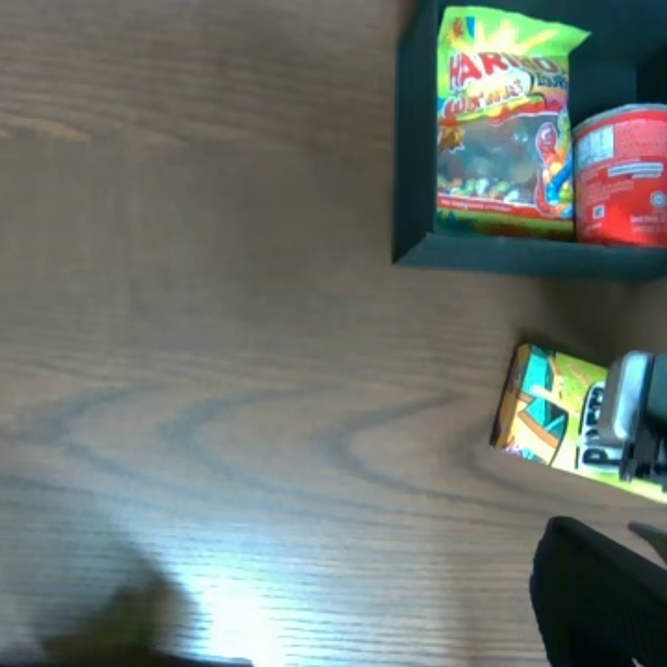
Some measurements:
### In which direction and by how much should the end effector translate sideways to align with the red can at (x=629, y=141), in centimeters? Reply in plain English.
The off-center distance of the red can at (x=629, y=141) from the gripper centerline is 25.1 centimeters right.

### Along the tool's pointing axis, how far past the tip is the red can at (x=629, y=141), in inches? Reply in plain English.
Ignoring sideways offset, the red can at (x=629, y=141) is ahead of the fingertips along the tool axis by 13.6 inches.

